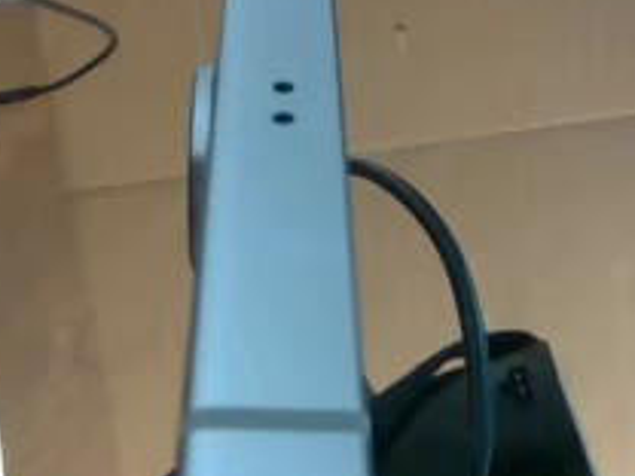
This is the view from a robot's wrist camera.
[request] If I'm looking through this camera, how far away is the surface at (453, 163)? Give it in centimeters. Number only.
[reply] 102.5
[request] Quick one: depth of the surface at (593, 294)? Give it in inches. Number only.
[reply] 41.5
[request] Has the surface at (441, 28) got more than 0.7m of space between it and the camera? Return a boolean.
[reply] True
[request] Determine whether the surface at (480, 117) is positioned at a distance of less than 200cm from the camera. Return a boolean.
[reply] True
